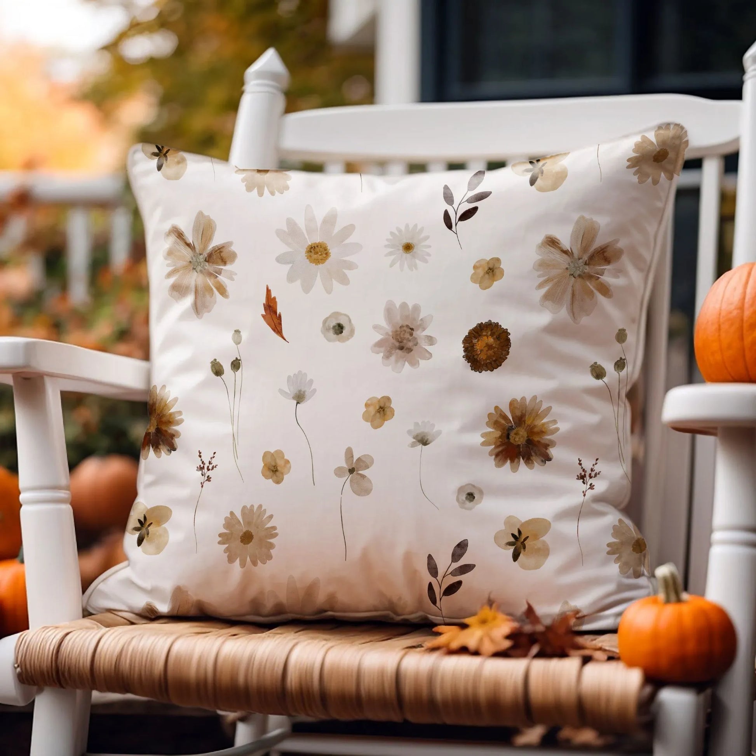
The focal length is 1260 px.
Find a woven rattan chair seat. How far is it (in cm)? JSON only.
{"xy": [329, 671], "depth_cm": 91.0}
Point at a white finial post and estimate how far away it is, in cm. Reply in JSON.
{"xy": [259, 112], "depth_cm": 136.2}
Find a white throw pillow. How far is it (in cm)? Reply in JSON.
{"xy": [395, 387], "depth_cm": 108.1}
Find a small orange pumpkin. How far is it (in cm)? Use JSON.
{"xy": [676, 633], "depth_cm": 89.2}
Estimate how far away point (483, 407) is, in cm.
107.4
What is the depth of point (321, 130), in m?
1.37
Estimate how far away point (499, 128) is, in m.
1.33
